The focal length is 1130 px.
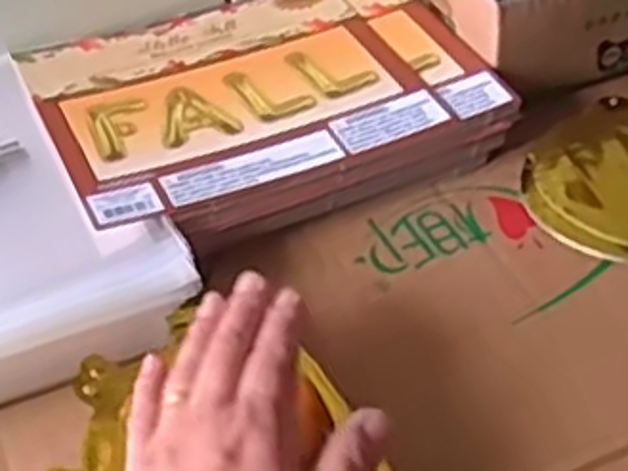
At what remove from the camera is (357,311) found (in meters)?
0.527

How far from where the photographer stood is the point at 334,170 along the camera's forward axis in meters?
0.562

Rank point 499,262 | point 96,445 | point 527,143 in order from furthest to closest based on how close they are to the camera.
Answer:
point 527,143 → point 499,262 → point 96,445

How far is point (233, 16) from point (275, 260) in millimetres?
180

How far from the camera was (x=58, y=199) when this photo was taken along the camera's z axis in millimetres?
561

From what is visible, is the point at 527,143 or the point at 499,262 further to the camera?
the point at 527,143

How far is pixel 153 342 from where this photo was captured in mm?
504

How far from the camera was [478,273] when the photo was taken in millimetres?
549

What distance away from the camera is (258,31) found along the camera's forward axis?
65.5 cm

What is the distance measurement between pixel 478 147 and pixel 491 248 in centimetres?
6.5

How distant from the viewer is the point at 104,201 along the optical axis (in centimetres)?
53.8

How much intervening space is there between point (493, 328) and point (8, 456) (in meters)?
0.222

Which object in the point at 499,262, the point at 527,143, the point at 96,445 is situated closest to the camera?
the point at 96,445

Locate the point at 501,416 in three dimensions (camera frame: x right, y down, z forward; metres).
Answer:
(0.079, 0.077, 0.482)

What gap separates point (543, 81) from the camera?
2.094 feet

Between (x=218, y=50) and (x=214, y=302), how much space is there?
7.93 inches

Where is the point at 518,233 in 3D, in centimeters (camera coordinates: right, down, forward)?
(10.3, -0.1, 57.1)

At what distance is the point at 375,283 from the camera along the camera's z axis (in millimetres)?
544

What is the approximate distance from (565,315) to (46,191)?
0.858ft

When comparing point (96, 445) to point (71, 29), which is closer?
point (96, 445)

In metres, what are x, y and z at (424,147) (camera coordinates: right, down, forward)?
(0.057, -0.046, 0.584)

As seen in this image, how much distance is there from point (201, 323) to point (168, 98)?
0.554ft

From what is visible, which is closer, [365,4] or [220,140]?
[220,140]
